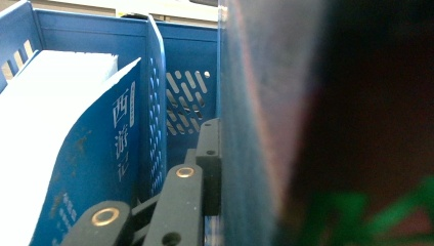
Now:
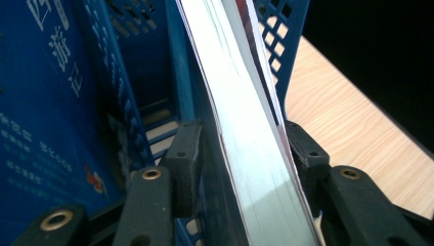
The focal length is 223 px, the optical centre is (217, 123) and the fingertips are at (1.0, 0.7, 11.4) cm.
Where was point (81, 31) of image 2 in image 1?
[140, 128]
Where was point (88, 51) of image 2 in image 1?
[140, 144]
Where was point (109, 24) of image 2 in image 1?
[164, 125]
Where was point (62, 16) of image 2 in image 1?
[131, 118]
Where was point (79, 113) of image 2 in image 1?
[114, 196]
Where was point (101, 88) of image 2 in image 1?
[140, 175]
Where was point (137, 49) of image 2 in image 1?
[179, 145]
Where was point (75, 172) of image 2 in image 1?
out of view
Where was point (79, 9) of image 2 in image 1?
[144, 113]
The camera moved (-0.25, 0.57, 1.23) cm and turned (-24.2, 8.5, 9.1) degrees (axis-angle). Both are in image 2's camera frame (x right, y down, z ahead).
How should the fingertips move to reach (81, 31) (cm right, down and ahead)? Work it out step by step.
Match in image 1: (140, 128)
Lens distortion: small, but the point shifts too little to triangulate reliably
Estimated depth ≈ 18.9 cm
Right of the camera ≈ -11.7 cm
Down from the camera ≈ -7.9 cm
Offset = (right, down, depth) - fingertips = (-11.7, -7.9, 18.9) - (1.0, 0.7, 11.4) = (-12.7, -8.6, 7.5) cm
If I closed now, would that point be between the fingertips? no
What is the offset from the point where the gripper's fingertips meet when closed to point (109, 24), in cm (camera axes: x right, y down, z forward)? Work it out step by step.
Match in image 1: (164, 125)
Lens distortion: small, but the point shifts too little to triangulate reliably
Estimated depth ≈ 12.0 cm
Right of the camera = (x - centre x) · depth / focal length = (109 - 217) · 12.0 / 223 = -5.8 cm
Down from the camera = (y - centre y) · depth / focal length = (24 - 123) · 12.0 / 223 = -5.3 cm
Offset = (right, down, depth) - fingertips = (-5.8, -5.3, 12.0) - (1.0, 0.7, 11.4) = (-6.8, -6.0, 0.6) cm
If I closed now, would that point be between the fingertips? no
